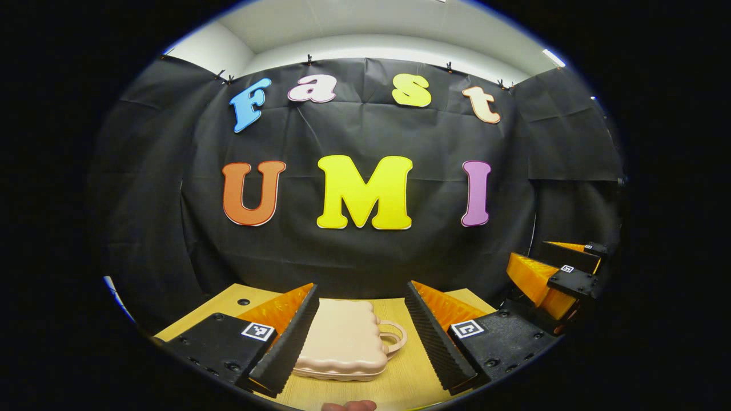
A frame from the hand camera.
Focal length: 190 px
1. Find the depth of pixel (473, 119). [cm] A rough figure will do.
~63 cm
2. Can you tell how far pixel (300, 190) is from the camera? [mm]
~613 mm
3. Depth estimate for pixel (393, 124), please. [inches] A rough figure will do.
~25 in
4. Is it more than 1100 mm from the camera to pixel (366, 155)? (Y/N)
N
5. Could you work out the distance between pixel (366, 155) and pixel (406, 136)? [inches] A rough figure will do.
~7 in
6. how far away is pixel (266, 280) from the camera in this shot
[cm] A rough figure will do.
~61 cm
